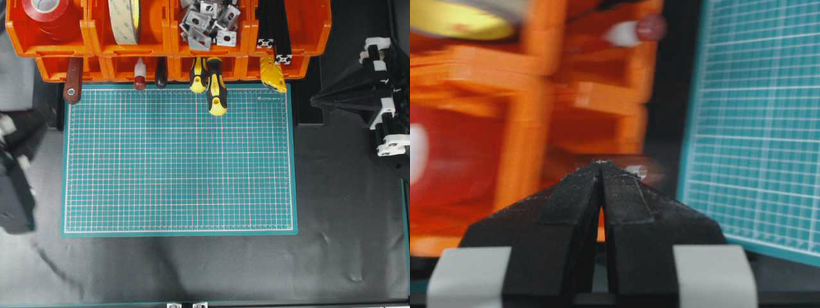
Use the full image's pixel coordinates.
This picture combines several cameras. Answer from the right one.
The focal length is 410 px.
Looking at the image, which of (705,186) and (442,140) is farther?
(705,186)

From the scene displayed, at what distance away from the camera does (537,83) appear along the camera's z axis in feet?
0.82

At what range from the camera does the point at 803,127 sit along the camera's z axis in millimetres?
378

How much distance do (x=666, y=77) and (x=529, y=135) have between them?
0.27 m

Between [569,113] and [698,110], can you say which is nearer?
[569,113]

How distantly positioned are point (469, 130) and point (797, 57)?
0.32 m

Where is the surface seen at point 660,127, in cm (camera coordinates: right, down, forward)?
(6.2, -2.8, 47.8)

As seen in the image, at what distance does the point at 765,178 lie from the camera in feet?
1.30

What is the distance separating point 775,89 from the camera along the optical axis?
1.319ft

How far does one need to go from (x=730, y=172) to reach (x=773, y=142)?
52mm

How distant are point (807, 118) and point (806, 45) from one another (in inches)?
2.95

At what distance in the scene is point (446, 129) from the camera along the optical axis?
0.831 ft

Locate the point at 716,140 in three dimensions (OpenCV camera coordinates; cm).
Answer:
(11.6, -1.2, 43.6)

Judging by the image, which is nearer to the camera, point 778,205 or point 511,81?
point 511,81

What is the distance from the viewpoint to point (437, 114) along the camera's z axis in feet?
0.83

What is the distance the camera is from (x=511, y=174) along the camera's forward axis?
0.797 feet

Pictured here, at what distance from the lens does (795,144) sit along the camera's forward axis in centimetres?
38.2
